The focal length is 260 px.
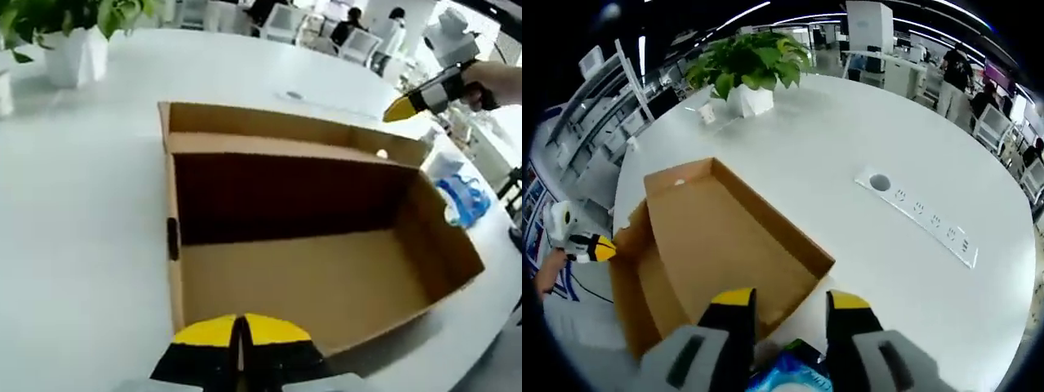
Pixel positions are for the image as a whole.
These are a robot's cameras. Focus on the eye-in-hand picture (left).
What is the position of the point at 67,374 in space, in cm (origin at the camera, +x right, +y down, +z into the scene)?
(-14.8, 13.9, 11.8)

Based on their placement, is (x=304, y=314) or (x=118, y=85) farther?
(x=118, y=85)

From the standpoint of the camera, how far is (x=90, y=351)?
0.140 metres

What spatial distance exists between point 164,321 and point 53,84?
532 mm

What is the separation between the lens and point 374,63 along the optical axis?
3.073 m

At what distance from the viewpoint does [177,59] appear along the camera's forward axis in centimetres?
57.5

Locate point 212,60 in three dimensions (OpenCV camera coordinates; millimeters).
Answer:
(-124, -366, 611)

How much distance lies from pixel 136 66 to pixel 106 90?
143 mm

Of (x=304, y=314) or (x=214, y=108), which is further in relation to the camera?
(x=214, y=108)

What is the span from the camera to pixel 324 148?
37.4 cm

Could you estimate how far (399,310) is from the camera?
9.23 inches

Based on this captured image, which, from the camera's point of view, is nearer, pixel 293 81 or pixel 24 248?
pixel 24 248

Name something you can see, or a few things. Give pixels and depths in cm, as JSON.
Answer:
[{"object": "brown cardboard shoe box", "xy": [331, 277], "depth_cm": 24.7}]

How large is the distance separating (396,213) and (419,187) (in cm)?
5.1

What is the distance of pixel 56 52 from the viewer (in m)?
0.301

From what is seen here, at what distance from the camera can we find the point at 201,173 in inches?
8.07

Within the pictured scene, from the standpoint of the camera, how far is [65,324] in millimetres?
146

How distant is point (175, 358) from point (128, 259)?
165 mm
